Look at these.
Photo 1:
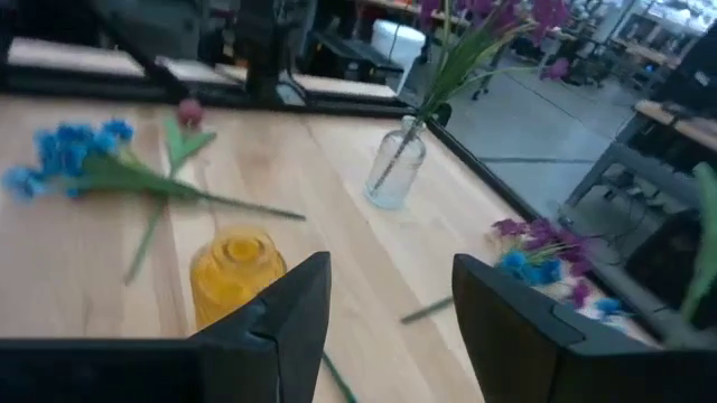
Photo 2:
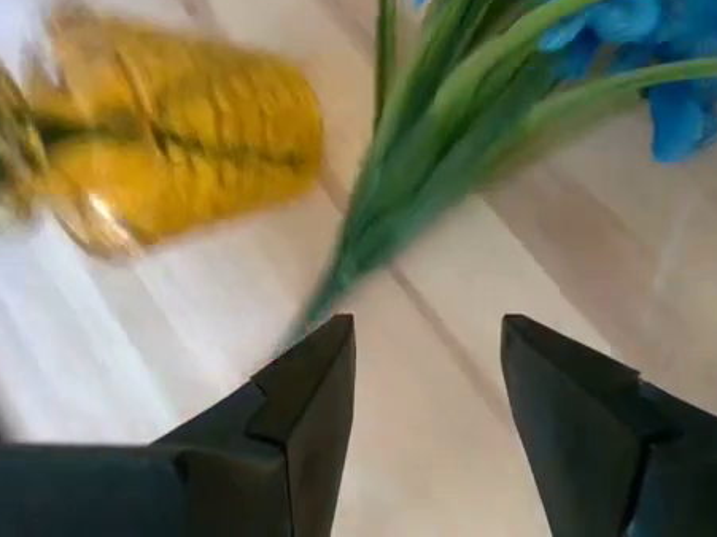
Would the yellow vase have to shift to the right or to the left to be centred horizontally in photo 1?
Right
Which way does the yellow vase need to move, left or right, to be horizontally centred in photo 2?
Right
